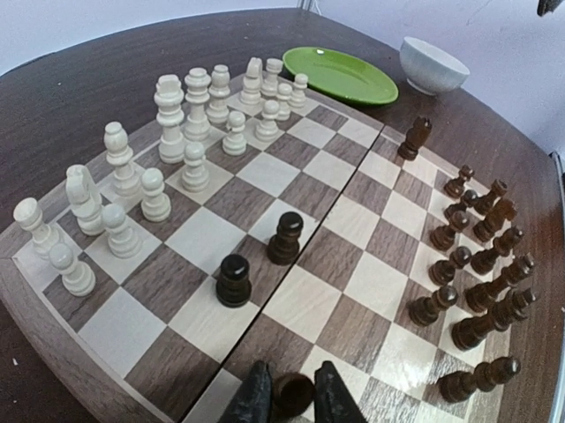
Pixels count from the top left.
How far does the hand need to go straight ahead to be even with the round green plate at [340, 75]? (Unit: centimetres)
around 33.7 centimeters
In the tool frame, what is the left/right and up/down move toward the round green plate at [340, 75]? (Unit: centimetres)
right 6.0 centimeters, up 11.3 centimeters
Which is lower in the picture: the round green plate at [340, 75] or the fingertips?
the fingertips
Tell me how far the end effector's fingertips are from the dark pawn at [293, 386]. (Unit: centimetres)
around 1.2 centimeters
